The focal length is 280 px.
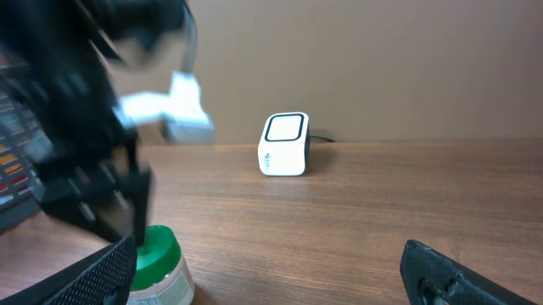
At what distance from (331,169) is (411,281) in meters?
0.440

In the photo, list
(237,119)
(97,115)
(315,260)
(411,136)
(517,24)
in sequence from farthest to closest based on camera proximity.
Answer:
(237,119)
(411,136)
(517,24)
(315,260)
(97,115)

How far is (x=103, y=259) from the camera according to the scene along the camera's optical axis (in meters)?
0.076

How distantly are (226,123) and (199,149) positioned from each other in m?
0.100

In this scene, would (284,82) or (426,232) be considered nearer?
(426,232)

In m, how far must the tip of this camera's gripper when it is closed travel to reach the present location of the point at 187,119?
0.166

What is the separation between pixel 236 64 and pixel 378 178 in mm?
389

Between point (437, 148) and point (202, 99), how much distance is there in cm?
53.4

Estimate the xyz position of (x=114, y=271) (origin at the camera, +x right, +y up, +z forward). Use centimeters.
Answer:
(-4.6, -3.6, 8.2)

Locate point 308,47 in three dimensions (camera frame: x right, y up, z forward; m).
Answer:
(0.080, 0.212, 0.557)

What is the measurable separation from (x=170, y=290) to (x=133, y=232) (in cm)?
8.7

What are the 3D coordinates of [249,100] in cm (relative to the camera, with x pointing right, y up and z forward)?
(-4.5, 12.1, 65.4)

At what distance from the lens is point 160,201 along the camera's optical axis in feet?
1.694

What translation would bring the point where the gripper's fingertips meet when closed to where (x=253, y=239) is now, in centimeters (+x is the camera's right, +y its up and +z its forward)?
(-2.2, -8.6, 28.4)

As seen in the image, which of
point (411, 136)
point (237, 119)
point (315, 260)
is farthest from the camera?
point (237, 119)

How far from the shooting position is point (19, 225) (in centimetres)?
51.8

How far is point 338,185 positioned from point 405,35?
0.302 meters

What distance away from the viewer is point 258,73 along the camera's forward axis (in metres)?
0.616

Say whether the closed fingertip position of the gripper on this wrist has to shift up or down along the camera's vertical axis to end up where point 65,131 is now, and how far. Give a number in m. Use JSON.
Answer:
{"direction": "up", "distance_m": 0.048}

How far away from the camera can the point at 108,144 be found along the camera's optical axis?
7.42 inches

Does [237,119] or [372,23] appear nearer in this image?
[372,23]

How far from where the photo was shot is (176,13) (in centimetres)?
21.7

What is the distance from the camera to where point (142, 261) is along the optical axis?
25.2cm

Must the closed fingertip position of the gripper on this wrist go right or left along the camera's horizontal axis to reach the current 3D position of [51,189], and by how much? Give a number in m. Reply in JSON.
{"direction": "left", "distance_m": 0.137}

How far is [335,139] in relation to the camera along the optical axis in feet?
2.075

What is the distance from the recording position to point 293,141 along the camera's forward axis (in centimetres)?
50.8

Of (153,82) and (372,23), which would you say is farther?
(153,82)
